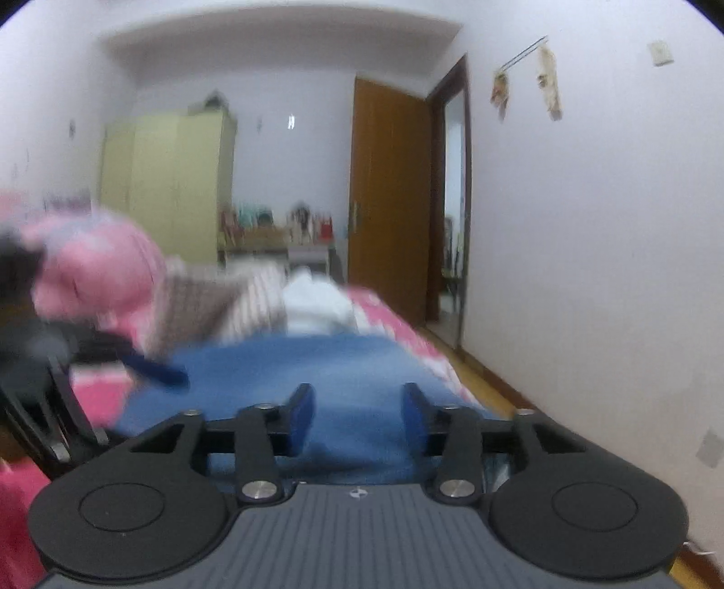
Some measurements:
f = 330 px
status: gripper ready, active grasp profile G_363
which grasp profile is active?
G_363
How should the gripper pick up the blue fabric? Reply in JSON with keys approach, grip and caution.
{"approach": "come in at a loose fold or edge", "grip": "pinch the cloth between both fingers", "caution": "lift slowly and avoid catching the bedding beside it"}
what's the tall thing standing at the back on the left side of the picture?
It's a pale yellow-green wardrobe or cabinet.
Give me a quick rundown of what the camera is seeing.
It's a room with pale walls, seen over a black gripper, with blue fabric and pink bedding just beyond it. Further back there's a cabinet, a cluttered surface and a doorway. A couple of small things hang from a rod high on the right wall.
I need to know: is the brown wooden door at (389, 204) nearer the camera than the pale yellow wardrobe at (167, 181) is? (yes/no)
No.
